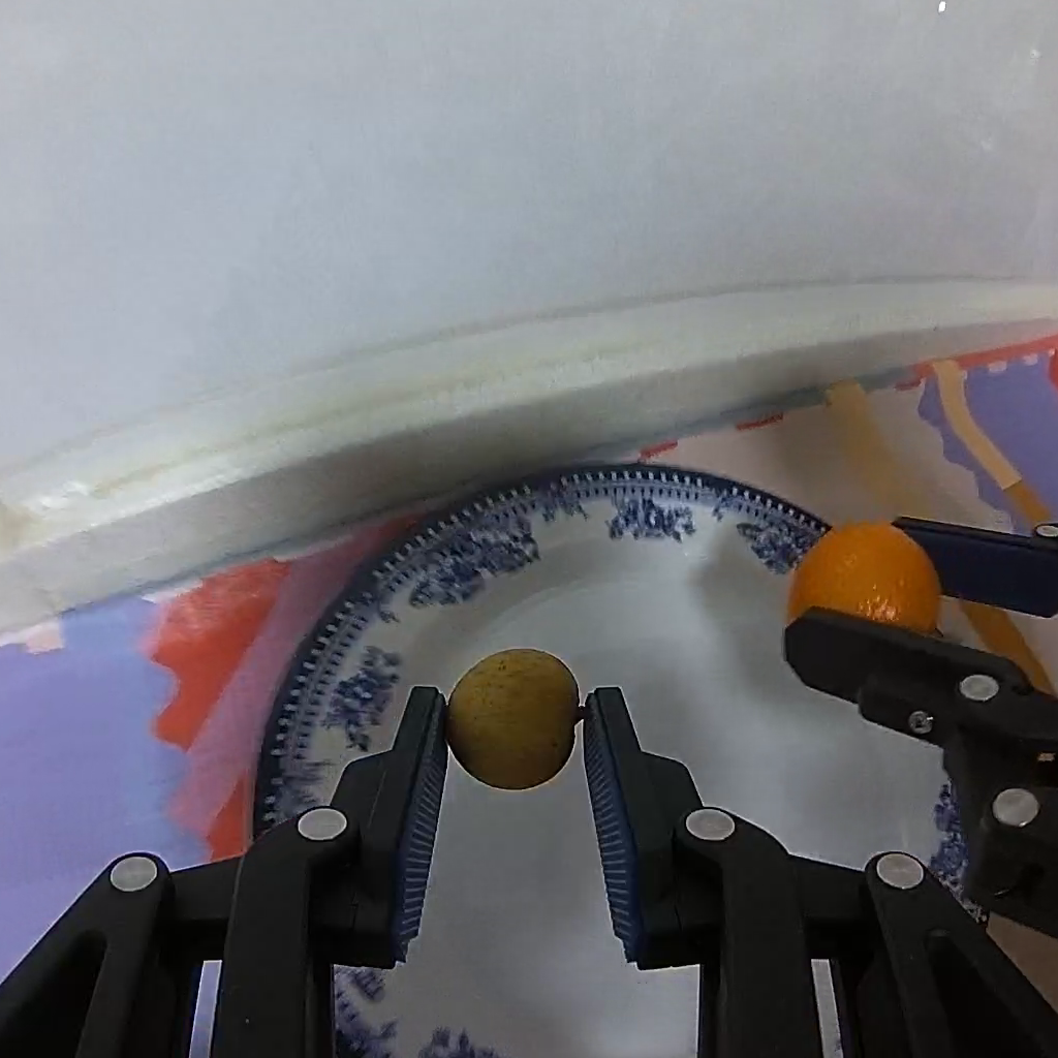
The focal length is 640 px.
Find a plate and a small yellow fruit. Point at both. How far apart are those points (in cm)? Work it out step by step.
Plate: pixel (519, 1038), depth: about 11.9 cm
Small yellow fruit: pixel (512, 712), depth: about 11.0 cm
Gap across the image: about 8.9 cm
Depth gap = 11.9 - 11.0 = 0.9 cm
Total distance = sqrt(gap across the image^2 + depth gap^2) = sqrt(8.9^2 + 0.9^2) = 8.9 cm
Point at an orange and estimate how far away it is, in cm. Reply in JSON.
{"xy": [874, 572], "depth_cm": 12.3}
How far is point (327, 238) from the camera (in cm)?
14.0
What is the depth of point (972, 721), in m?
0.08
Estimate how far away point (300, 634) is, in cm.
18.1
